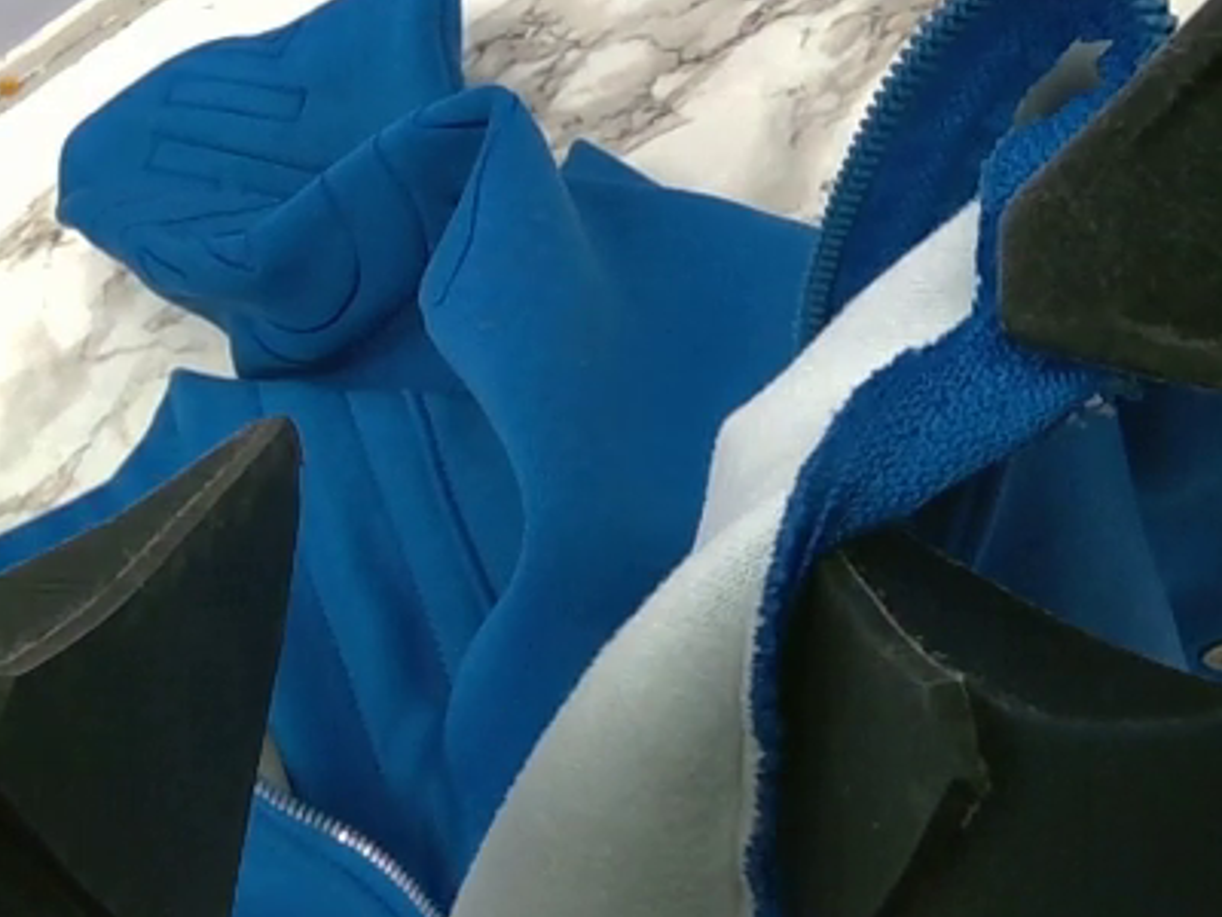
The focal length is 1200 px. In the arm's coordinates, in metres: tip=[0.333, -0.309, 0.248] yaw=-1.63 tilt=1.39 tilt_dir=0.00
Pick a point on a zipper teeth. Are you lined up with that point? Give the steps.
Zipper teeth: pixel (282, 802)
Spot straight below the gripper: (796, 732)
Gap right in the picture ~ -0.114 m
Gap up in the picture ~ -0.023 m
Picture right, in the arm's axes = (cos(yaw), sin(yaw)) = (cos(-1.63), sin(-1.63)) = (-0.059, -0.998)
Picture up, in the arm's axes = (-sin(yaw), cos(yaw)) = (0.998, -0.059)
Move = gap right * picture right + gap up * picture up = -0.114 * (-0.059, -0.998) + (-0.023) * (0.998, -0.059) = (-0.016, 0.115) m
Goal = tip + move = (0.333, -0.309) + (-0.016, 0.115) = (0.317, -0.194) m
Length of the move = sqrt((-0.016)**2 + 0.115**2) = 0.116 m
Lined up (within 0.02 m)? 0.116 >= 0.02, so no
